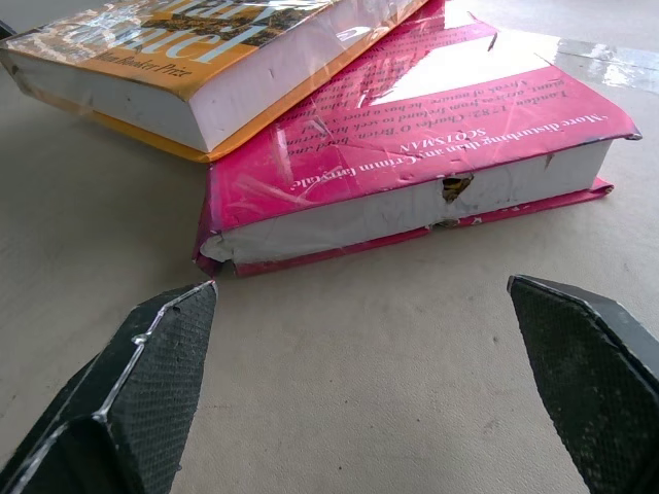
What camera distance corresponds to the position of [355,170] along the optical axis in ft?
0.491

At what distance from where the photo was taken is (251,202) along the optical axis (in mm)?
144

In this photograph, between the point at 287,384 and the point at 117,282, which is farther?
the point at 117,282

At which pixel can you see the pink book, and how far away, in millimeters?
(412, 166), 147 millimeters

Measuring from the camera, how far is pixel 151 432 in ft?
0.215

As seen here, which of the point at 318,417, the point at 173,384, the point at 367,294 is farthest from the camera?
the point at 367,294

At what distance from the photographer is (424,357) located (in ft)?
0.411

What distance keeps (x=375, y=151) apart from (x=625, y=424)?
11.7 centimetres

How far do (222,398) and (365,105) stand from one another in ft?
0.431

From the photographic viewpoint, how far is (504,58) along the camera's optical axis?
0.195 m

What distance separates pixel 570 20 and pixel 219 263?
280 millimetres

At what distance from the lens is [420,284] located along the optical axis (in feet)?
0.471

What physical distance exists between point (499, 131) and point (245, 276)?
11.2cm

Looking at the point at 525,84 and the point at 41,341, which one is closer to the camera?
the point at 41,341

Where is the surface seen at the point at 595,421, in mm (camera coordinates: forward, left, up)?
(67, -46, -29)

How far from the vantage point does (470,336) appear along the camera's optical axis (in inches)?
5.05

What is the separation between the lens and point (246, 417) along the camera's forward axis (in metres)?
0.119

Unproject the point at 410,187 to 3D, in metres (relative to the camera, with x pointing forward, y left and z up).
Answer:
(0.145, -0.031, 0.021)
